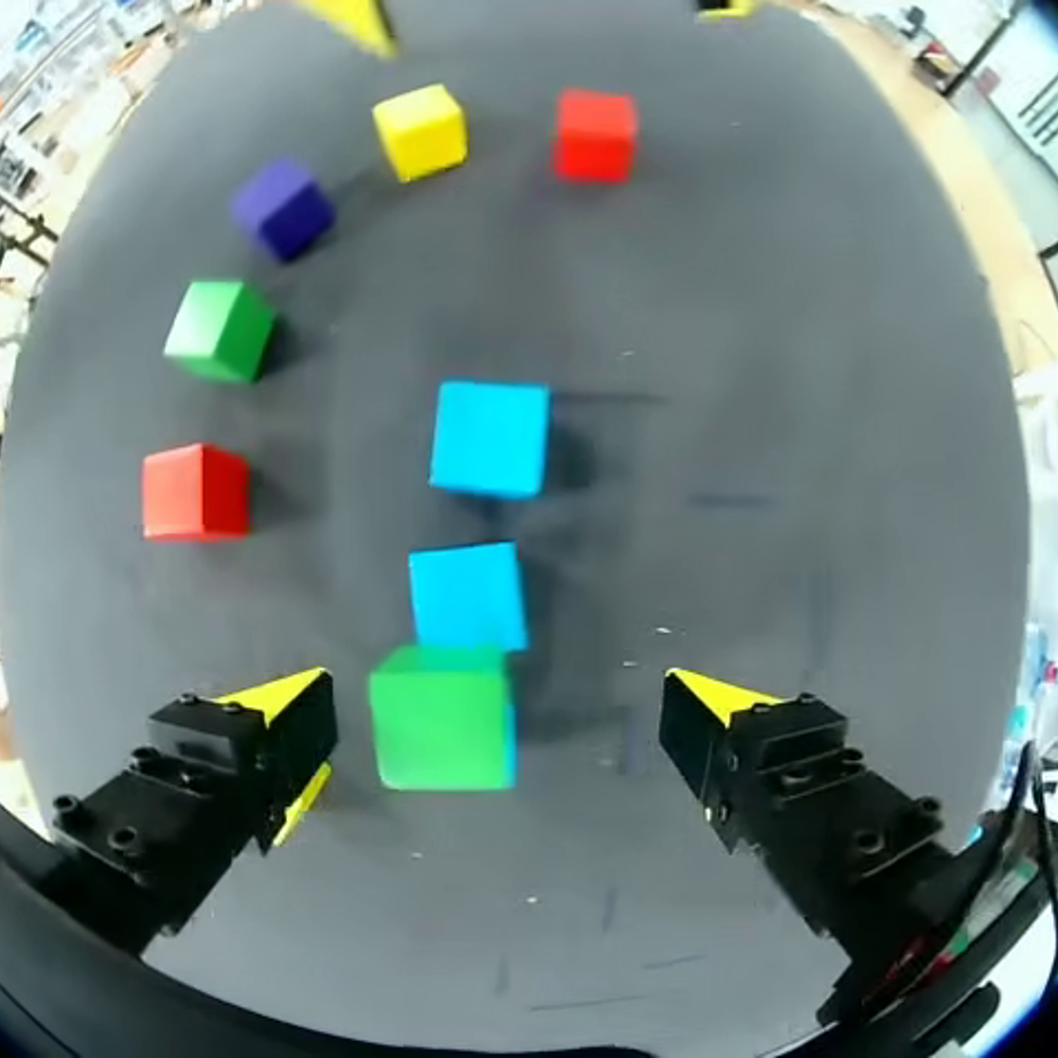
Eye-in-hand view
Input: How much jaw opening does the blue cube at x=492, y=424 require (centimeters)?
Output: Width-wise, the blue cube at x=492, y=424 comes in at 3.1 centimeters.
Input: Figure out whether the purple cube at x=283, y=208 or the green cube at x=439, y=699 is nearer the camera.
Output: Between the green cube at x=439, y=699 and the purple cube at x=283, y=208, the one that comes first in depth is the green cube.
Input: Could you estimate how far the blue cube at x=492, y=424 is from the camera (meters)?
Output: The camera sees the blue cube at x=492, y=424 at a depth of 0.128 meters.
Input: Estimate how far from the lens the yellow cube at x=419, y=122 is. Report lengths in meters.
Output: The camera is separated from the yellow cube at x=419, y=122 by 0.135 meters.
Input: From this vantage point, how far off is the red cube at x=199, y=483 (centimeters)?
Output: Relative to the camera, the red cube at x=199, y=483 sits at a depth of 12.8 centimeters.
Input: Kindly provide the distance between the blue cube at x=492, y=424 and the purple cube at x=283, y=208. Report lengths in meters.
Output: The straight-line distance between the blue cube at x=492, y=424 and the purple cube at x=283, y=208 is 0.126 meters.
